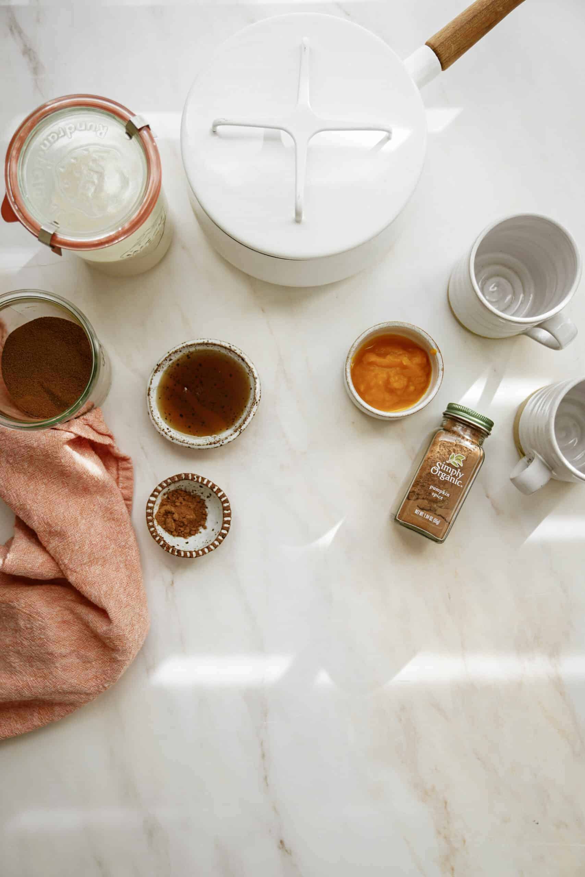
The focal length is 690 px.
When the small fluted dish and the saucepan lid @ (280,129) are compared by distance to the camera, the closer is the saucepan lid.
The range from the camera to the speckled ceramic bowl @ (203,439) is 56.8cm.
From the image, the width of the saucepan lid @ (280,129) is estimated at 17.5cm.
